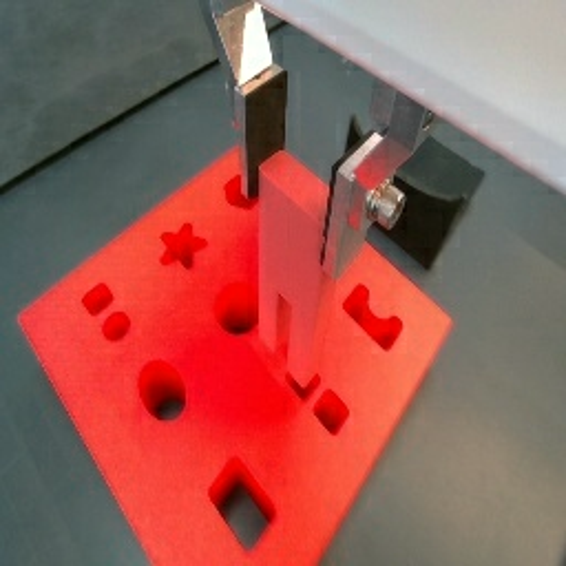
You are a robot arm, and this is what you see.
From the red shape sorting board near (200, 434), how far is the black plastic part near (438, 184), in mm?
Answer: Roughly 332 mm.
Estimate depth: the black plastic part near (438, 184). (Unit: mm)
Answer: Roughly 393 mm.
